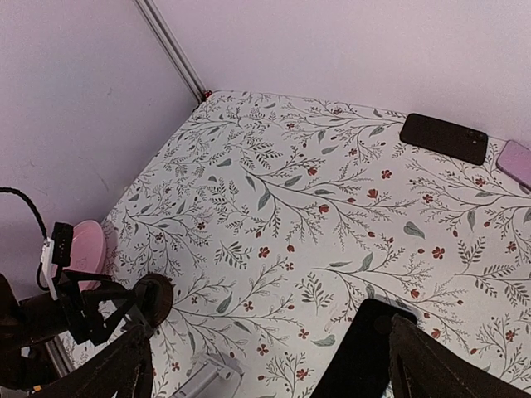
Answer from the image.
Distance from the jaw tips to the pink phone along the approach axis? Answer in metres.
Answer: 0.237 meters.
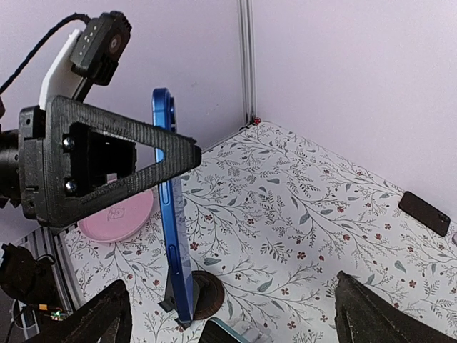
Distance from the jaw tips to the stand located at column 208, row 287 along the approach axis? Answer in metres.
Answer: 0.197 meters.
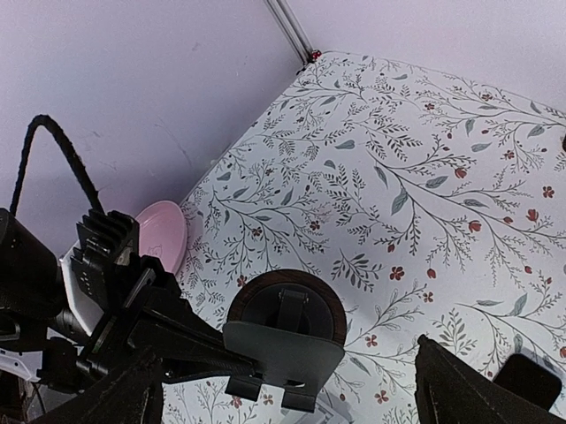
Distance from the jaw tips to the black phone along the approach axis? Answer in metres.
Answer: 0.042 meters.
